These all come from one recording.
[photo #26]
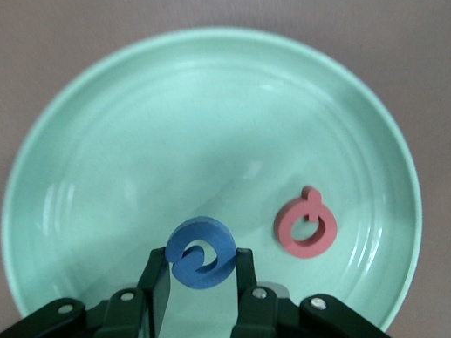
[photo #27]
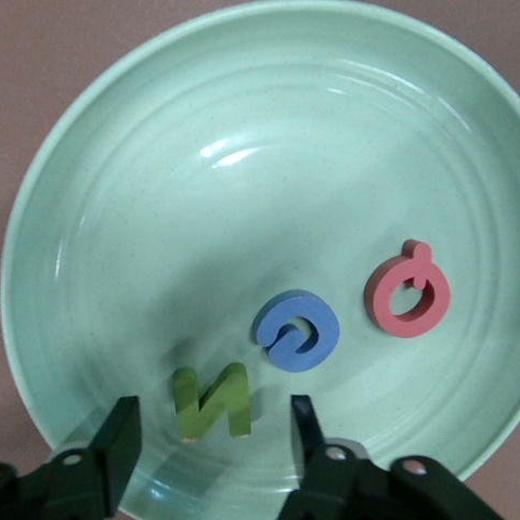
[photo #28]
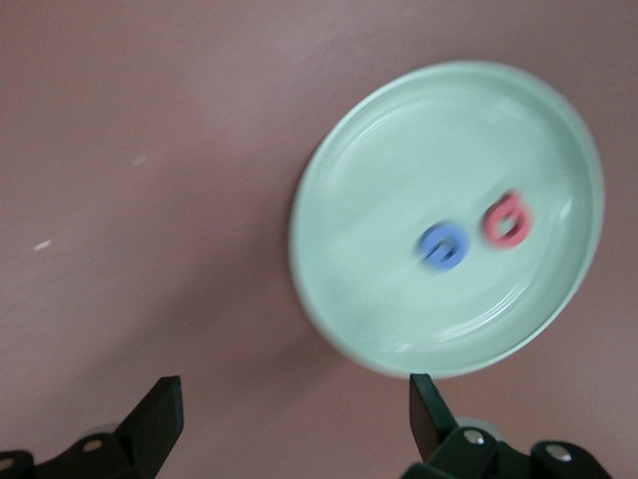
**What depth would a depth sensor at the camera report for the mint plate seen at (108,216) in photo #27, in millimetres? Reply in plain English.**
The distance between the lens and the mint plate seen at (108,216) in photo #27 is 149 mm.

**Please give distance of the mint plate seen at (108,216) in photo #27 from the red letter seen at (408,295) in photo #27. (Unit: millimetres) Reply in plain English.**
Between the mint plate seen at (108,216) in photo #27 and the red letter seen at (408,295) in photo #27, the distance is 120 mm.

